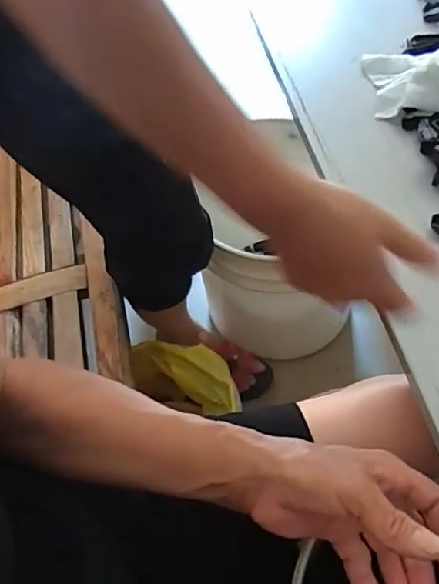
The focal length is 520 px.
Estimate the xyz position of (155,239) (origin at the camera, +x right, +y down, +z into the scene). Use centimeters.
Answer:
(-7.7, -6.7, 64.9)

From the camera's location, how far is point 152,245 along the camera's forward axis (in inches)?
26.01

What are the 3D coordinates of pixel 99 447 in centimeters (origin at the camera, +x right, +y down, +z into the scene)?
(-8.0, 10.4, 36.0)

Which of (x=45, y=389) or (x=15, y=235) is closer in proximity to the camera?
(x=45, y=389)

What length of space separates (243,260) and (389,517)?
0.495m

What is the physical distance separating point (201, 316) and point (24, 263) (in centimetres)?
39.3

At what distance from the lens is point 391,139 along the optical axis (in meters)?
0.561

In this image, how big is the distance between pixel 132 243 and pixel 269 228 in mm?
384

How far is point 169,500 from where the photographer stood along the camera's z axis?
0.456 meters

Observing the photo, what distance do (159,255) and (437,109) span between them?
36.8cm

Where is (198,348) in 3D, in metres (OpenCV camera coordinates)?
(-0.032, 0.088, 0.845)

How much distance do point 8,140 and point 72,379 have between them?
30.7 cm

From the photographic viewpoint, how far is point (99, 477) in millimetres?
367

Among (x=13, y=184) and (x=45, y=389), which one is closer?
(x=45, y=389)

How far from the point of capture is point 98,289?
81.2 centimetres

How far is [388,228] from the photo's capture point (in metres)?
0.296

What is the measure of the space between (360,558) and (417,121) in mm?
415

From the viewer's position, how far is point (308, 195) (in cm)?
28.1

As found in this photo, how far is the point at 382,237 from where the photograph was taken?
0.299 meters

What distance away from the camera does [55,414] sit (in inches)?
14.40
